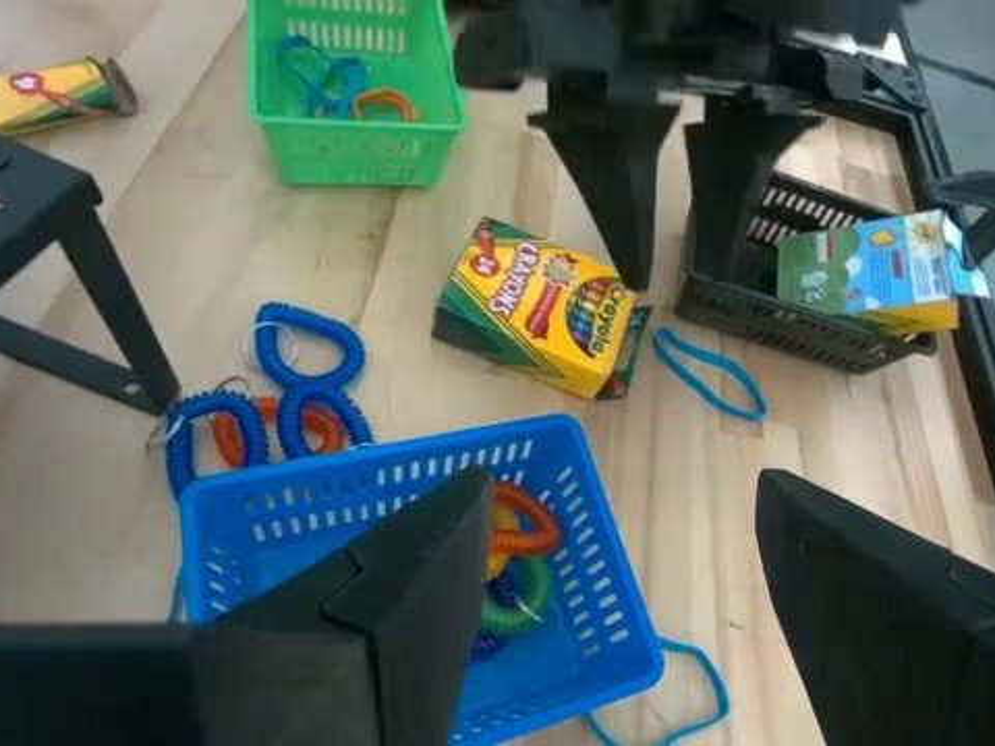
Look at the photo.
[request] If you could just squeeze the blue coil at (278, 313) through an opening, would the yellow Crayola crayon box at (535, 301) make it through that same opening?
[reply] no
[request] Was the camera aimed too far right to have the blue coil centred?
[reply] yes
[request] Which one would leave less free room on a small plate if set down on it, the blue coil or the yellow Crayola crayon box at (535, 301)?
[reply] the yellow Crayola crayon box
